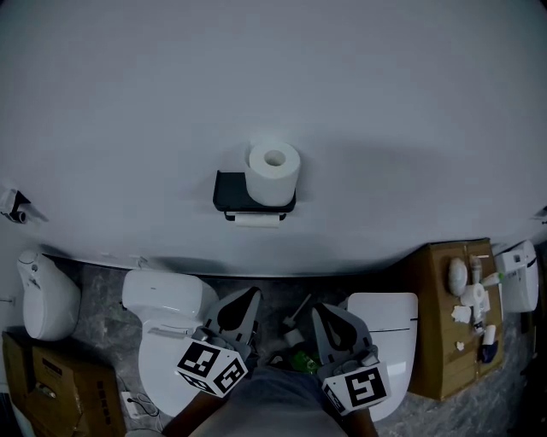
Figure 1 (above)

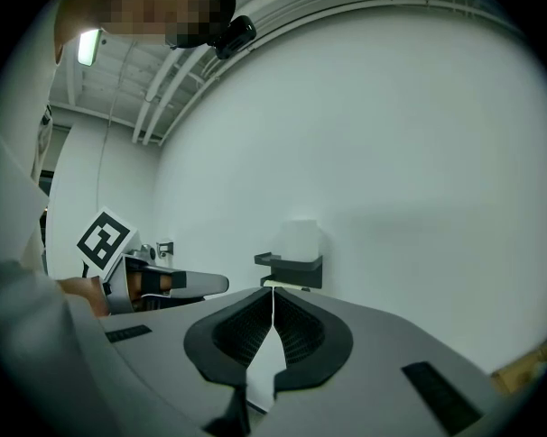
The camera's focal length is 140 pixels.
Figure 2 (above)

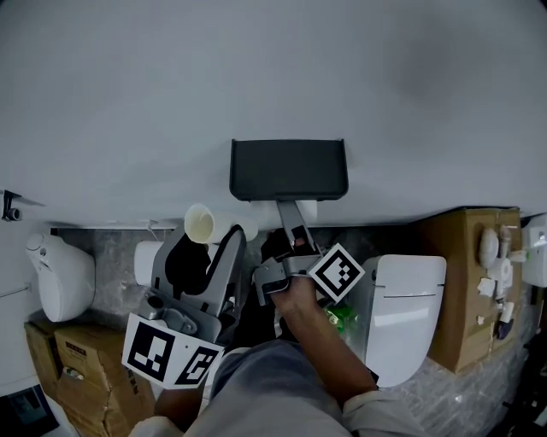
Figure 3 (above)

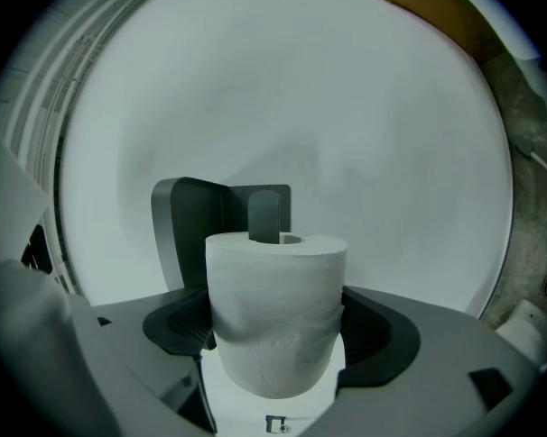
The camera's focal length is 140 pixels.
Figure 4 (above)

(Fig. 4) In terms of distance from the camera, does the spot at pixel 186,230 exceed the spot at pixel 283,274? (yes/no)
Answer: yes
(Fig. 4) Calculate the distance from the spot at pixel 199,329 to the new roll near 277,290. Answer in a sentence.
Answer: The new roll near 277,290 lies at a distance from the spot at pixel 199,329 of about 1.9 inches.
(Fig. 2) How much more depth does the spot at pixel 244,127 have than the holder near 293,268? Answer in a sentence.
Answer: The front-to-back separation from the holder near 293,268 back to the spot at pixel 244,127 is 10.5 inches.
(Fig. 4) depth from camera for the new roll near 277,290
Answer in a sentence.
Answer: From the look of it, the new roll near 277,290 is 2.1 inches from the camera.
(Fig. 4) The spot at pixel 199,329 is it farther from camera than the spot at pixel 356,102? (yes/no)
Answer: no
